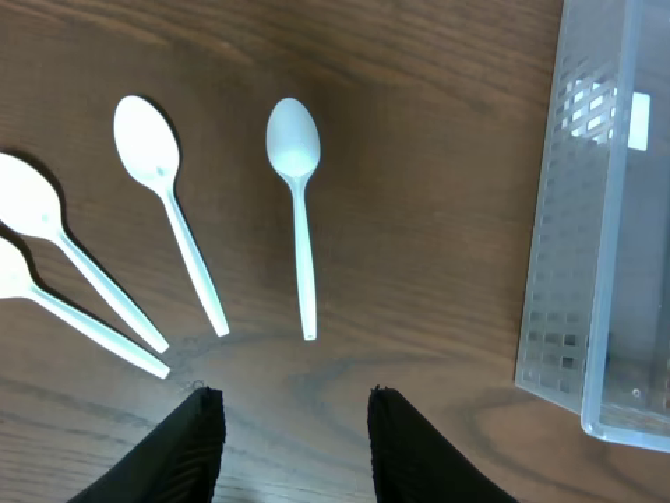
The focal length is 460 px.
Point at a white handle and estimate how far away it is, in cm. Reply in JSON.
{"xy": [112, 341], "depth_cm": 29.3}
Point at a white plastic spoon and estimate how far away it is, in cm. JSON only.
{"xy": [18, 193], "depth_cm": 29.4}
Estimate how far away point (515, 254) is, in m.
0.33
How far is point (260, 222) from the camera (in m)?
0.31
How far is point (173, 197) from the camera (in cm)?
30.7
